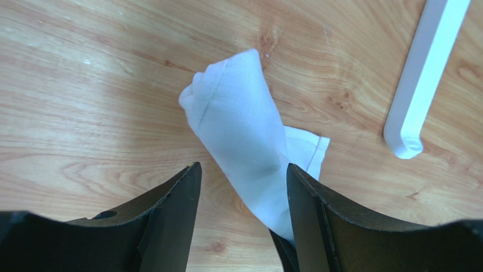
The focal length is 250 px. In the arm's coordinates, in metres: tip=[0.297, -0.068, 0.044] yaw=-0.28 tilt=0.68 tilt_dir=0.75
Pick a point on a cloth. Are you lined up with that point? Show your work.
Cloth: at (254, 145)
Where the gripper would land if it went straight down: (239, 164)
Error right in the image ≈ 0.008 m
Error up in the image ≈ 0.013 m
Image right, in the arm's axes = (cos(yaw), sin(yaw)) = (cos(-0.28), sin(-0.28)) = (0.961, -0.276)
Image up, in the arm's axes = (-sin(yaw), cos(yaw)) = (0.276, 0.961)
Move = error right × image right + error up × image up = 0.008 × (0.961, -0.276) + 0.013 × (0.276, 0.961) = (0.011, 0.010) m
Target = tip + move = (0.297, -0.068) + (0.011, 0.010) = (0.308, -0.058) m
Length of the move = √(0.011² + 0.010²) = 0.015 m
Lined up (within 0.02 m)? 0.015 < 0.02, so yes
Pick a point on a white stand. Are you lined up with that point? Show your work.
White stand: at (445, 11)
Where the gripper would land if it went straight down: (239, 164)
Error right in the image ≈ 0.192 m
Error up in the image ≈ 0.104 m
Image right, in the arm's axes = (cos(yaw), sin(yaw)) = (cos(-0.28), sin(-0.28)) = (0.961, -0.276)
Image up, in the arm's axes = (-sin(yaw), cos(yaw)) = (0.276, 0.961)
Move = error right × image right + error up × image up = 0.192 × (0.961, -0.276) + 0.104 × (0.276, 0.961) = (0.213, 0.047) m
Target = tip + move = (0.297, -0.068) + (0.213, 0.047) = (0.510, -0.021) m
Length of the move = √(0.213² + 0.047²) = 0.218 m
Lined up (within 0.02 m)? 0.218 ≥ 0.02, so no
